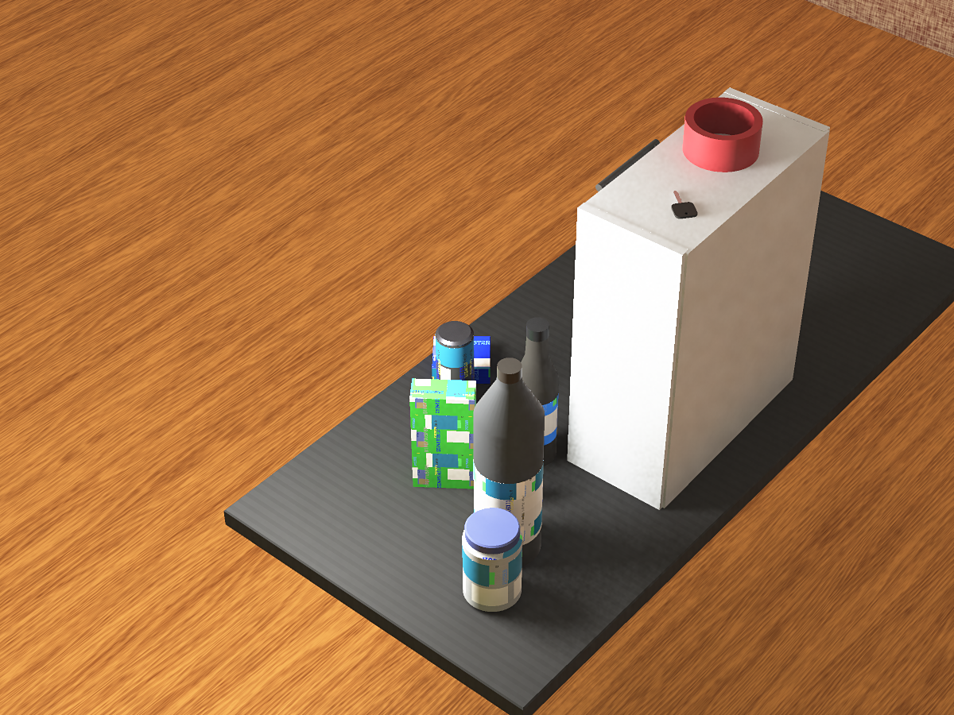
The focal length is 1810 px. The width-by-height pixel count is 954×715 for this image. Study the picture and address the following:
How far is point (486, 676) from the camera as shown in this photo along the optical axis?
2206 mm

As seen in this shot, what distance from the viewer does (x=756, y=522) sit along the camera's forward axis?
365.1 cm

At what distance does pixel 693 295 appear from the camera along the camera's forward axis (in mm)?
2202

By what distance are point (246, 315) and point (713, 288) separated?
6.817 feet

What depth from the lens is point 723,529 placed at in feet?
11.930

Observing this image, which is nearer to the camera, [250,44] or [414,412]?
[414,412]

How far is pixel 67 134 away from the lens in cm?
471.3

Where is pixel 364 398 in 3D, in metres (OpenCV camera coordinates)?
(-0.245, 0.089, 3.936)

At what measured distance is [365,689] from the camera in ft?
10.932

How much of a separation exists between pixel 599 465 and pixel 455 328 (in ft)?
0.902

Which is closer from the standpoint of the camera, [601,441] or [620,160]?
[601,441]

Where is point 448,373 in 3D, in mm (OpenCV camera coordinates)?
(-39, 23, 2510)

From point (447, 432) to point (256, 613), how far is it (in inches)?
48.09

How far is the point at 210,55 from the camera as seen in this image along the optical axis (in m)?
5.007

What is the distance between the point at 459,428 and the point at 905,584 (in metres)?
1.476

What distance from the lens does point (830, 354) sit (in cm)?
265.7

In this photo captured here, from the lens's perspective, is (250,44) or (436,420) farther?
(250,44)
